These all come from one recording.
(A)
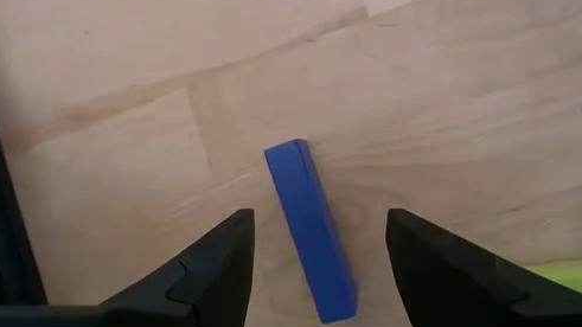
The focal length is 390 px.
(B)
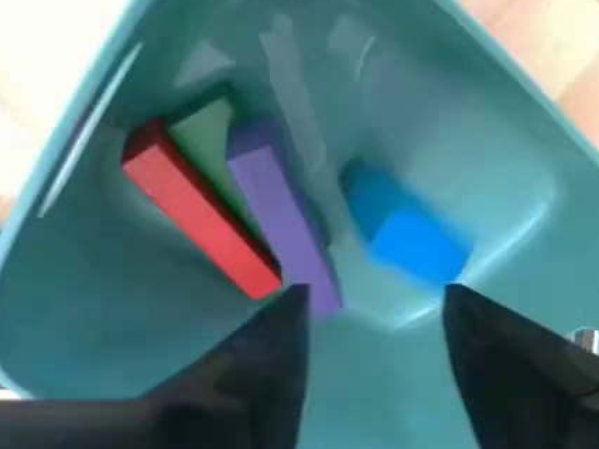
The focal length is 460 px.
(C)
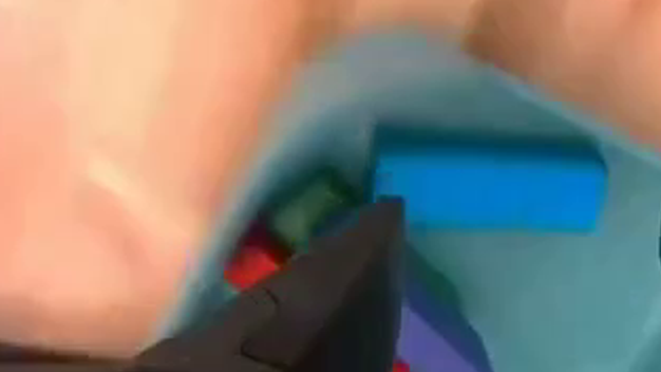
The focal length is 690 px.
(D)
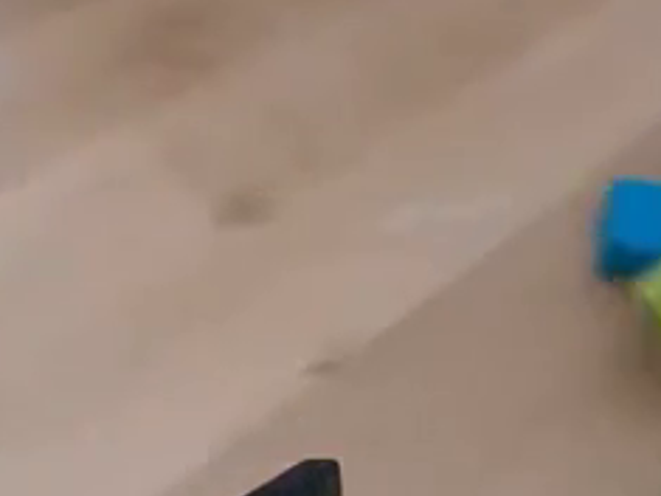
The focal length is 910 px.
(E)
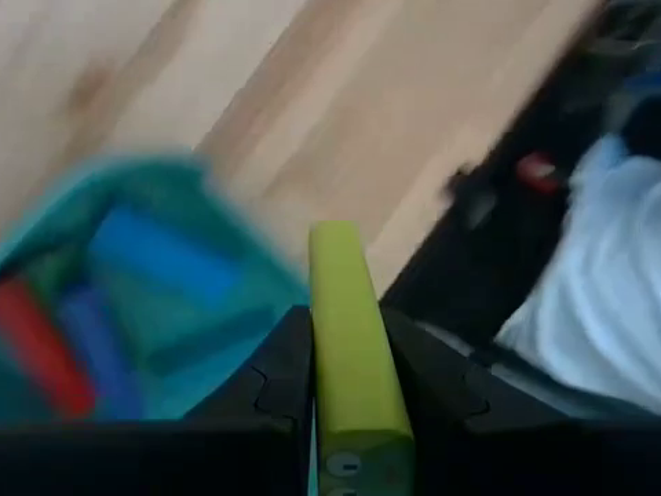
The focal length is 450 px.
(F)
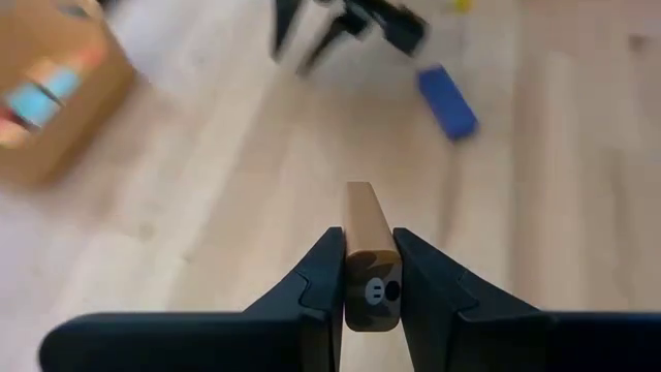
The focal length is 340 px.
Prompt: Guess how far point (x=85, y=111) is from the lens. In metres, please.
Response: Roughly 0.341 m from the viewpoint.

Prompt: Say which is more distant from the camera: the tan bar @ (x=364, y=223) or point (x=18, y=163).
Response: Point (x=18, y=163) is the farther one.

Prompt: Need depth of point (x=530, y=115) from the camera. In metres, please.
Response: I'd estimate 0.286 m.

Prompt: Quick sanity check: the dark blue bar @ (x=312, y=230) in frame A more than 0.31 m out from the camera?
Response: no

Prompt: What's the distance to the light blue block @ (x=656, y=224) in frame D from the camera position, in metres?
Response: 0.236 m, roughly.

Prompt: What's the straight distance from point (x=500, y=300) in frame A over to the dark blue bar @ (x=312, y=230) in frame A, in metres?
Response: Best guess: 0.102 m.

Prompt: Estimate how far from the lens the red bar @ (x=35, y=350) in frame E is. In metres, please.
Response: 0.184 m, roughly.

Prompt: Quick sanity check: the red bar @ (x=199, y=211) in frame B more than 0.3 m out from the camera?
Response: no

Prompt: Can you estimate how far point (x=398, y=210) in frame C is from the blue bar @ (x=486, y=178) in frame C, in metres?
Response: About 0.114 m, straight-line.

